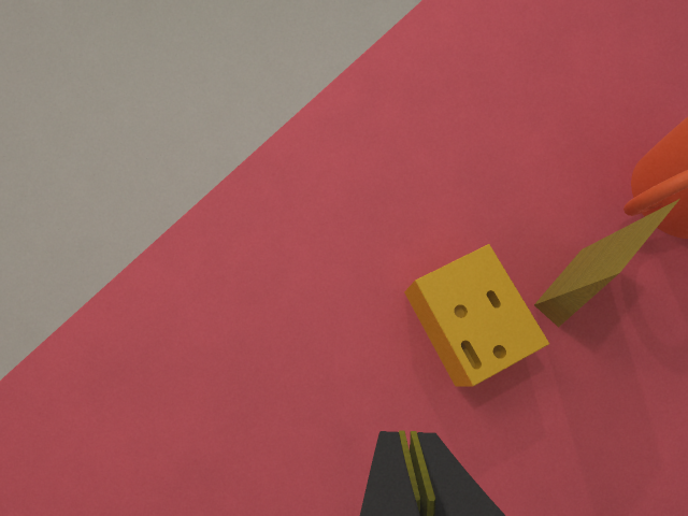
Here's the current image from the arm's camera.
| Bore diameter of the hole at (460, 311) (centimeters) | 0.8 cm |
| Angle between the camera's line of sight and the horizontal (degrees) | 74° |
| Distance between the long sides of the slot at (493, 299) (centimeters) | 0.6 cm |
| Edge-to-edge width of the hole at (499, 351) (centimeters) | 0.8 cm |
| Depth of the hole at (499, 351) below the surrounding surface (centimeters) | 0.9 cm |
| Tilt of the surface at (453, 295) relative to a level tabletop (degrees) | 0° |
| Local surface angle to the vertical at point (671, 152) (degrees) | 4° |
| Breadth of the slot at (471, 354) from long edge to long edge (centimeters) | 0.6 cm |
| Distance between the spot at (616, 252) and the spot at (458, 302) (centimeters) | 9.5 cm |
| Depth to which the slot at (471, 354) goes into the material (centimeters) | 1.2 cm |
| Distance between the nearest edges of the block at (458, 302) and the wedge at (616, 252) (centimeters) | 2.4 cm |
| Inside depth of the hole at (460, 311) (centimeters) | 0.6 cm |
